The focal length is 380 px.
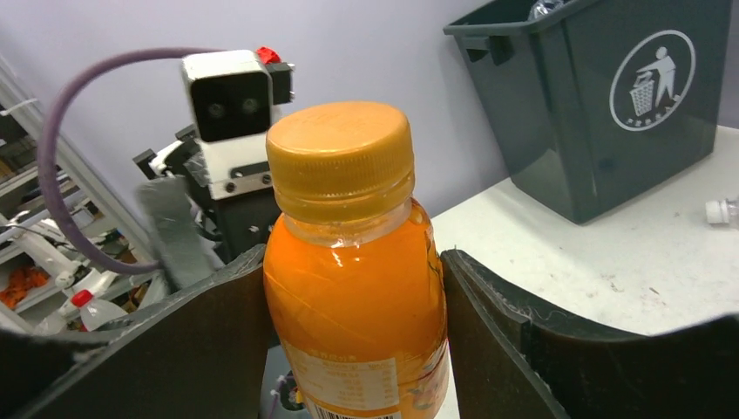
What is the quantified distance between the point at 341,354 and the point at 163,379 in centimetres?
5.2

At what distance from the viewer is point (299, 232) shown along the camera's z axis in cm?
10.3

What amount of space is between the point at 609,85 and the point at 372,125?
526 millimetres

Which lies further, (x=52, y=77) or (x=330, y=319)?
(x=52, y=77)

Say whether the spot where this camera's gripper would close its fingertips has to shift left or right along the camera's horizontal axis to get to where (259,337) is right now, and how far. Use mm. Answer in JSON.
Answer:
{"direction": "left", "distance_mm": 31}

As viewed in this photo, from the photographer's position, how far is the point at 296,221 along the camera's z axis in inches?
3.98

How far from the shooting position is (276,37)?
64.4 centimetres

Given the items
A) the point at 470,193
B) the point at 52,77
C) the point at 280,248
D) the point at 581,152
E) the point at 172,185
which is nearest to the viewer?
the point at 280,248

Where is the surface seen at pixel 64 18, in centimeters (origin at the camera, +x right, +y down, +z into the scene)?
(-46.1, -28.9, 56.8)

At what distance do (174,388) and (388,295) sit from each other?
0.175ft

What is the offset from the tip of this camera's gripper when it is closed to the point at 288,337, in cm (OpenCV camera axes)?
(-2.0, 2.0, -3.7)

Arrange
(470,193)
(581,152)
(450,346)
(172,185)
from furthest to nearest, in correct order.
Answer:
(470,193)
(581,152)
(172,185)
(450,346)

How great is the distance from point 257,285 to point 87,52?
2.241ft

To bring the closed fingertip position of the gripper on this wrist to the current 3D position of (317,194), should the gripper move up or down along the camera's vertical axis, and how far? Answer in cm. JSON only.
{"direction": "up", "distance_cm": 2.2}

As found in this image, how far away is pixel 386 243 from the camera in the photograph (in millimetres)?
102

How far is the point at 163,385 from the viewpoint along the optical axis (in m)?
0.06

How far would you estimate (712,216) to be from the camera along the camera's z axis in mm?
498

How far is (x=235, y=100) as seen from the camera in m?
0.20

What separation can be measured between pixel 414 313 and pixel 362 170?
45 mm

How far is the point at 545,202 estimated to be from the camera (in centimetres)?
68.2

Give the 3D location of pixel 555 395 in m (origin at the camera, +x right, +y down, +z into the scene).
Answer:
(0.031, 0.031, 0.061)

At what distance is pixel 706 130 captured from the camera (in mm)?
578

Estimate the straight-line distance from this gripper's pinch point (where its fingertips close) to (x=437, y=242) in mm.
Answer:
617

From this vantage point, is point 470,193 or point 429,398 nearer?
point 429,398

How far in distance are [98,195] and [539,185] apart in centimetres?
78.3

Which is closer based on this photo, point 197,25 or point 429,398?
point 429,398

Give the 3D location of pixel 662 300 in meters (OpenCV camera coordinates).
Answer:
(0.364, 0.113, 0.459)
